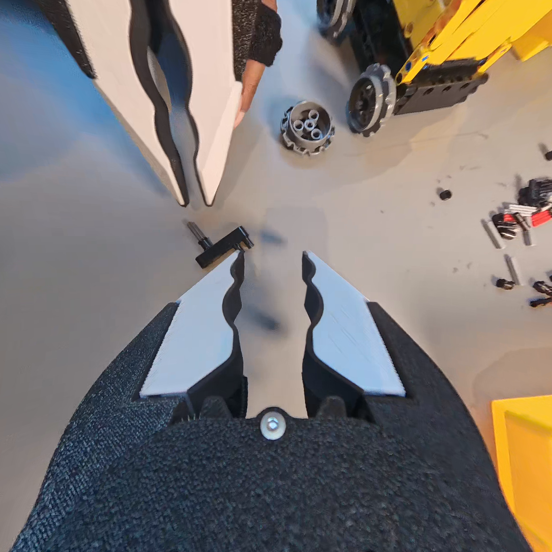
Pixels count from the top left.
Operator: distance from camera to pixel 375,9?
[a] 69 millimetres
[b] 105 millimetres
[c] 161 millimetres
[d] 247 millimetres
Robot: [c]
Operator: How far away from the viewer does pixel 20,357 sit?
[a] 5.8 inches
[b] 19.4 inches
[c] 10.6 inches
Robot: [a]
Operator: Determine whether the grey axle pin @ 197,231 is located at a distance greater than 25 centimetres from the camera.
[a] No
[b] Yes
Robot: [a]
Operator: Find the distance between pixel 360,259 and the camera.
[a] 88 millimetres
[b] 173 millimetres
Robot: [b]
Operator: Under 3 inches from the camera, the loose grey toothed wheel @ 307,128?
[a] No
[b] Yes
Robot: [a]
